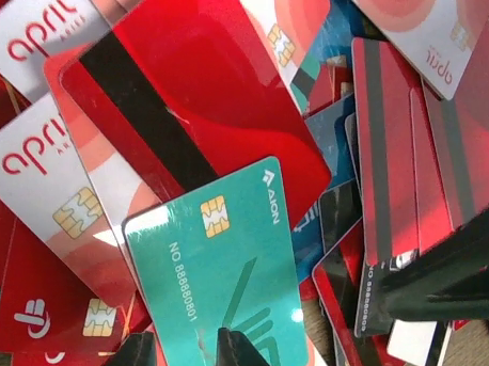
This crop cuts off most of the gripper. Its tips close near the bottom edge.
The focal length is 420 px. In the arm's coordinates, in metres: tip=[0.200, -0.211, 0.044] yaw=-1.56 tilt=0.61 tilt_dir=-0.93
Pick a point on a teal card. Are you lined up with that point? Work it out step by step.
Teal card: at (209, 251)
Spot straight below the gripper: (142, 320)
Offset right in the image ≈ 0.021 m
Offset up in the image ≈ 0.018 m
Image right, in the arm's axes = (cos(yaw), sin(yaw)) = (cos(-1.56), sin(-1.56)) = (0.011, -1.000)
Image up, in the arm's axes = (-sin(yaw), cos(yaw)) = (1.000, 0.011)
Move = offset right × image right + offset up × image up = 0.021 × (0.011, -1.000) + 0.018 × (1.000, 0.011) = (0.018, -0.021) m
New position = tip + move = (0.200, -0.211) + (0.018, -0.021) = (0.218, -0.232) m
Distance to move = √(0.018² + (-0.021)²) = 0.028 m
Lined up (within 0.02 m)? 0.028 ≥ 0.02, so no
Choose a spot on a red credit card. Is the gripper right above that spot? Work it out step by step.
Red credit card: at (184, 89)
Spot straight below the gripper: (142, 320)
Offset right in the image ≈ 0.011 m
Offset up in the image ≈ 0.063 m
Image right, in the arm's axes = (cos(yaw), sin(yaw)) = (cos(-1.56), sin(-1.56)) = (0.011, -1.000)
Image up, in the arm's axes = (-sin(yaw), cos(yaw)) = (1.000, 0.011)
Move = offset right × image right + offset up × image up = 0.011 × (0.011, -1.000) + 0.063 × (1.000, 0.011) = (0.063, -0.010) m
New position = tip + move = (0.200, -0.211) + (0.063, -0.010) = (0.263, -0.221) m
Distance to move = √(0.063² + (-0.010)²) = 0.064 m
Lined up (within 0.02 m)? 0.064 ≥ 0.02, so no
